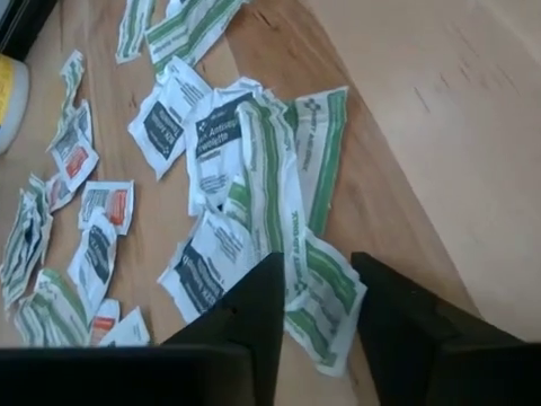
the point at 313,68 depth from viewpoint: 142 millimetres.
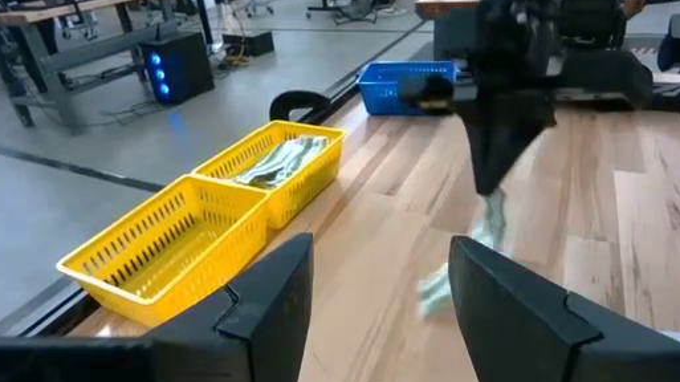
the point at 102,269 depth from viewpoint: 380 millimetres.
